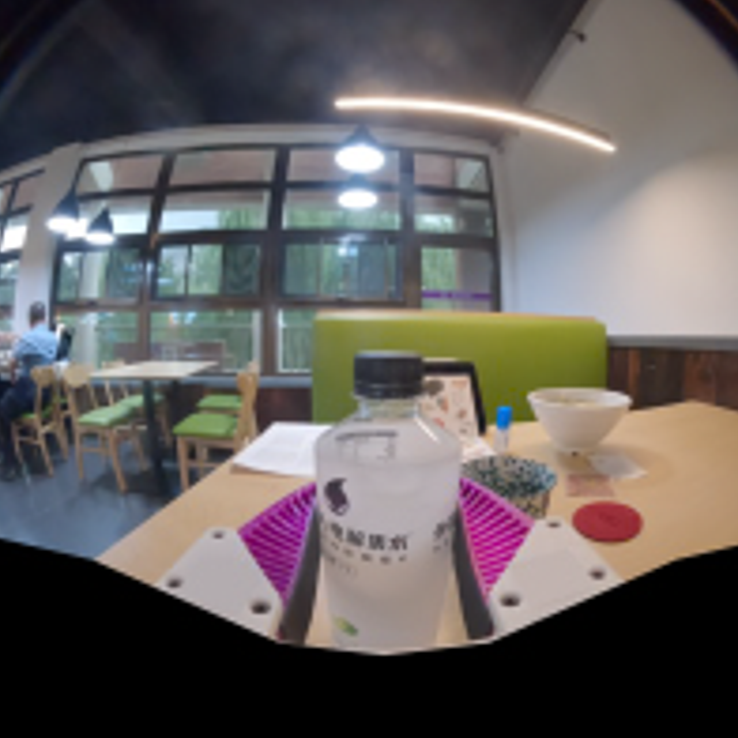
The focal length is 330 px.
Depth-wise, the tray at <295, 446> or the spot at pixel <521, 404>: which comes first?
I'd say the tray at <295, 446>.
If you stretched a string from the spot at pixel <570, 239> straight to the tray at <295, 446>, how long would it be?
Best guess: 2.42 m.
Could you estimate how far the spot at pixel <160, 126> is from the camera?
Around 2.11 m.
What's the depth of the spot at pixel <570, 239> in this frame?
Roughly 1.99 m.
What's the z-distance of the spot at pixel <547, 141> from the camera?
It's about 1.96 m away.
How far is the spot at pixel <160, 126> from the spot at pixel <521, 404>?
Best guess: 4.02 m.
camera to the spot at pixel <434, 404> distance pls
0.69 m, roughly.
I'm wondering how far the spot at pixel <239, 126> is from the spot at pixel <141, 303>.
roughly 2.07 m
